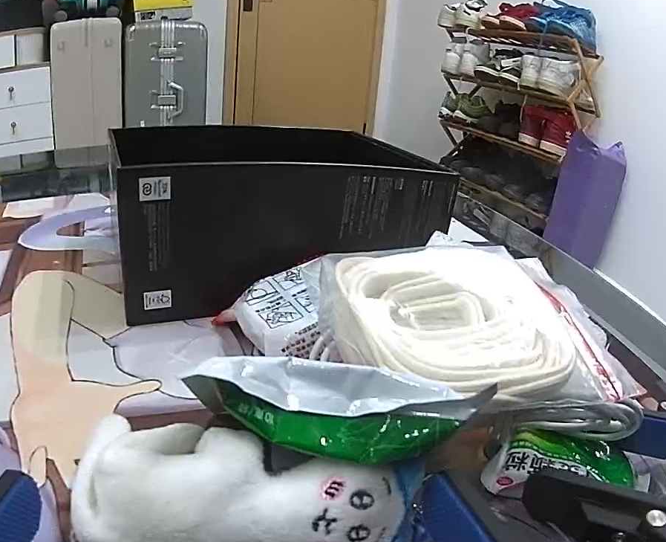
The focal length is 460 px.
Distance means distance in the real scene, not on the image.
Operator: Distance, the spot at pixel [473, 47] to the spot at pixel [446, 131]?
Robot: About 44.5 centimetres
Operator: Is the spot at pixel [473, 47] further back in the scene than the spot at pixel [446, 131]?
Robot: No
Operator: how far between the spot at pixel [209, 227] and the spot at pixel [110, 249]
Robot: About 11.2 centimetres
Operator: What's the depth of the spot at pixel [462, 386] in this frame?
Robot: About 11.5 centimetres
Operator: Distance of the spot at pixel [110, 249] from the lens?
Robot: About 26.4 centimetres
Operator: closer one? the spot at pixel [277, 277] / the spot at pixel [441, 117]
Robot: The spot at pixel [277, 277]
